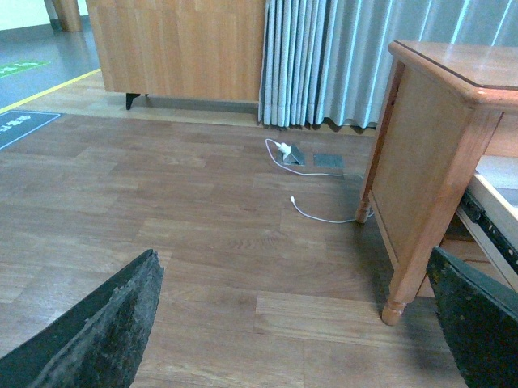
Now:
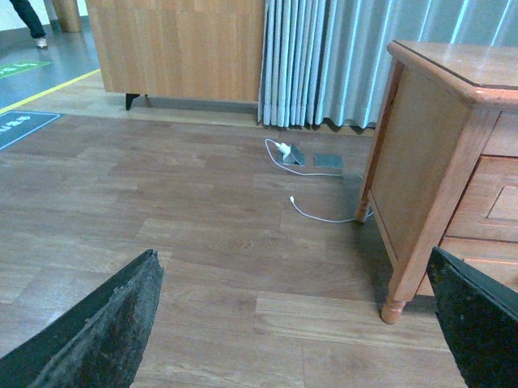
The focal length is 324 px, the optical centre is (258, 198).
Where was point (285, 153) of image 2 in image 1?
[285, 153]
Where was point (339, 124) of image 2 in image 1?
[339, 123]
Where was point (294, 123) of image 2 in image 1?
[294, 123]
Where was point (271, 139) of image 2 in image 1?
[271, 139]
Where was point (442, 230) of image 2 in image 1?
[443, 231]
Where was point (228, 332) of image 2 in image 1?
[228, 332]
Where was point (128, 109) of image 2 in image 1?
[128, 109]
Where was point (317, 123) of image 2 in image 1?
[318, 123]
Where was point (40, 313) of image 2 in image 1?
[41, 312]
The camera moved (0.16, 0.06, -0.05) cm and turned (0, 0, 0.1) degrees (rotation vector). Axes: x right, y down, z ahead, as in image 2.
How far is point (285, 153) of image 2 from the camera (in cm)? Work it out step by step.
Same point in image 1: (285, 153)
Lens distortion: small
Without the rotation = (285, 153) rotated by (0, 0, -0.1) degrees = (285, 153)
Parallax in x = 285 − 285 = 0 px, too small to triangulate
Estimated depth ≈ 134.0 cm
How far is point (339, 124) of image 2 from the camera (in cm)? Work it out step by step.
Same point in image 1: (339, 123)
Lens distortion: small
Without the rotation = (339, 123) rotated by (0, 0, -0.1) degrees = (339, 123)
Parallax in y = 123 − 124 = -1 px, too small to triangulate
Estimated depth ≈ 159.2 cm
